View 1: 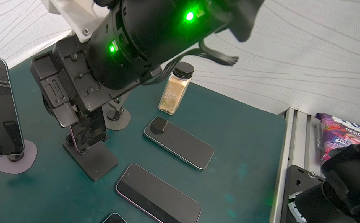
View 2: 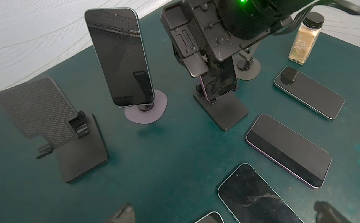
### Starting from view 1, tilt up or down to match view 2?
down

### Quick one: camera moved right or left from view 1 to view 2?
left

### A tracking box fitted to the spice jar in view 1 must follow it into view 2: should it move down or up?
up

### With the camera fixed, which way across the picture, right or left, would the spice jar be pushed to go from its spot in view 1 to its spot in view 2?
right

